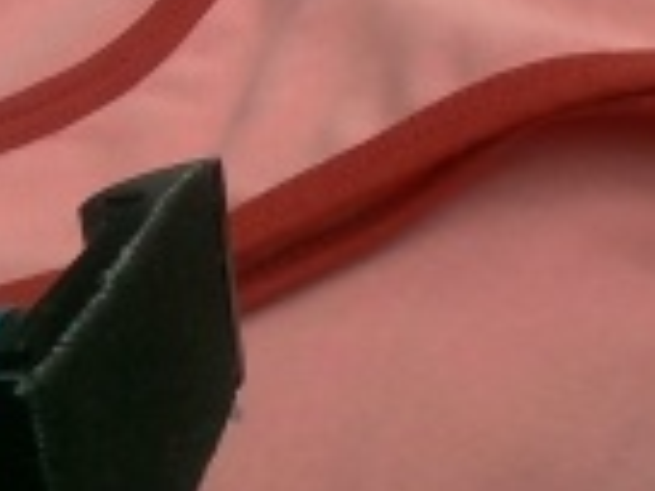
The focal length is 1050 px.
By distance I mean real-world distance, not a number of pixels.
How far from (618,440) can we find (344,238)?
5.3 centimetres

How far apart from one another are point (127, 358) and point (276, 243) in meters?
0.085

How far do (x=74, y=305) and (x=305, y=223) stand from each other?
8.8cm

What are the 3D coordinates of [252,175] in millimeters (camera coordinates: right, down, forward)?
(-12, -12, 178)

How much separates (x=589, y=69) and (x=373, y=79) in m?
0.045

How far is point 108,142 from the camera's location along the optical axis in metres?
0.194

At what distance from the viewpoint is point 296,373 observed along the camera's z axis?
151 millimetres

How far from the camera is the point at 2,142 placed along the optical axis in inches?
7.86

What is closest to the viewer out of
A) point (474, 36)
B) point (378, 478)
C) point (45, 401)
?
point (45, 401)

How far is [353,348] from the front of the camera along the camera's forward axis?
15.1 centimetres

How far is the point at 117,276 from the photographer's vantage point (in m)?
0.079

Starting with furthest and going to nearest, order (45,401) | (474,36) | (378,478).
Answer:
(474,36), (378,478), (45,401)

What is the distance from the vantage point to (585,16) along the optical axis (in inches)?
6.89

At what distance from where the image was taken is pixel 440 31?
0.179 m

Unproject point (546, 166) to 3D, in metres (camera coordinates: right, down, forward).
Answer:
(0.035, -0.013, 0.162)

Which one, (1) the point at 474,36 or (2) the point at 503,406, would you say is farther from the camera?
(1) the point at 474,36

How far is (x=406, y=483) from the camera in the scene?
135mm

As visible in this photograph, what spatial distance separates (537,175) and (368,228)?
0.091 ft

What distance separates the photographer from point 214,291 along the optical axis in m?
0.093

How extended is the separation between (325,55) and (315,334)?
58mm

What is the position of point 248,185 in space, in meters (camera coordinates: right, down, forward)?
(-0.012, -0.010, 0.178)

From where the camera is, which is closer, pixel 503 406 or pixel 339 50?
pixel 503 406

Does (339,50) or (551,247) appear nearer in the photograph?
(551,247)
